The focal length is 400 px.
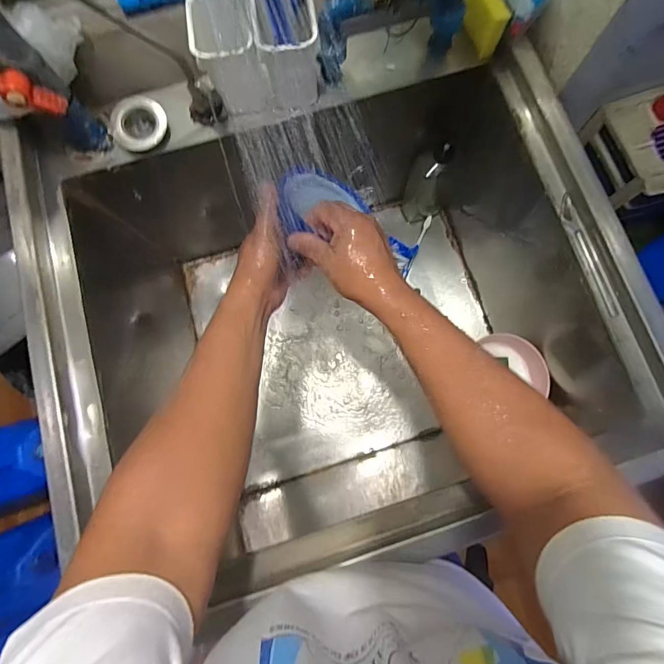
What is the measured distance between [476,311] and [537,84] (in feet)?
1.586

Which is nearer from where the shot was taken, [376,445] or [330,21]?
[330,21]

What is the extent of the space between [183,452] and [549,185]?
534 millimetres

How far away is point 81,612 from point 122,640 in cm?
3.1

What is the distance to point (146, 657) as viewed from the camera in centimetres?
23.7

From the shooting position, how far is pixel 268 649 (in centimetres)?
29.4

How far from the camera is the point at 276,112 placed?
0.529 metres

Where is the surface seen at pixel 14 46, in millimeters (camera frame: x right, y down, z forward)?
(-339, -308, 429)

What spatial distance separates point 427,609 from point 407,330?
229 millimetres

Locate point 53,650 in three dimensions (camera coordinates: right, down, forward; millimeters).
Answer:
(-141, 161, 229)

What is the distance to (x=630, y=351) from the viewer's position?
482 millimetres

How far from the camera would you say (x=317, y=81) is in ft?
1.750

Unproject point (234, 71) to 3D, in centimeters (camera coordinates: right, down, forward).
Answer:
(-11.9, -32.2, 48.1)

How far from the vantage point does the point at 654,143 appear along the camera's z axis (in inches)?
23.48

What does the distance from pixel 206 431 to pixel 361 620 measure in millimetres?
196

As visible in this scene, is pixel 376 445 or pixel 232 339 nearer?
pixel 232 339

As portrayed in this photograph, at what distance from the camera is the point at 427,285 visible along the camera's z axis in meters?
0.922

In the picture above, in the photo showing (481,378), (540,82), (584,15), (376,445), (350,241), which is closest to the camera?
(481,378)

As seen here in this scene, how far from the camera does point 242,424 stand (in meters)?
0.373

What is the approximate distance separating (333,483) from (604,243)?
66.6cm

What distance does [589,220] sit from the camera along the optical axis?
19.63 inches

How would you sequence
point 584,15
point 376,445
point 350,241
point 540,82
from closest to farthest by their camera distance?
point 350,241, point 584,15, point 540,82, point 376,445

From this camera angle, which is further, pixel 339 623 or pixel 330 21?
pixel 330 21
